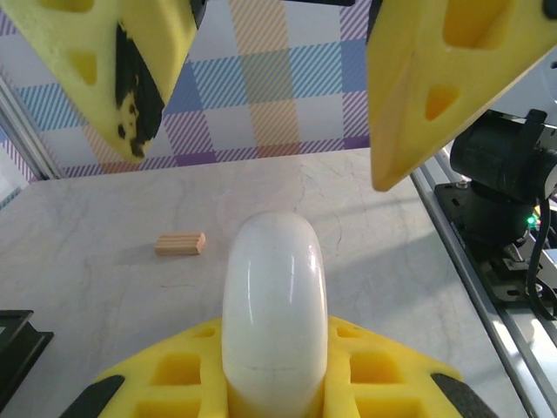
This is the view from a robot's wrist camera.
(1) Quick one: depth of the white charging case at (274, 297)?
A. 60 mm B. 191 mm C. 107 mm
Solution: A
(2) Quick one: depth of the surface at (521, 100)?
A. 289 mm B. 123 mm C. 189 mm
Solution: A
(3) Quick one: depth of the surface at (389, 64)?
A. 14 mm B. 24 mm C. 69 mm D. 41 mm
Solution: C
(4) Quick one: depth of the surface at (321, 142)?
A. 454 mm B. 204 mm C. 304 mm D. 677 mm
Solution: D
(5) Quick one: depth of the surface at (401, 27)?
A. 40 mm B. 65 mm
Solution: B
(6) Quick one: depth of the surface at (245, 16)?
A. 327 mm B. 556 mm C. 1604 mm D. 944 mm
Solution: B
